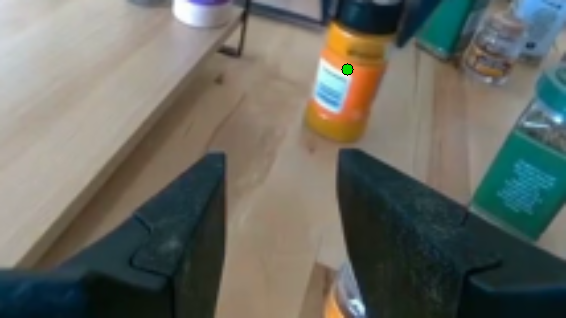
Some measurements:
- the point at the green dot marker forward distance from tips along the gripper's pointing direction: 0.220 m
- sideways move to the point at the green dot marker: 0.066 m right
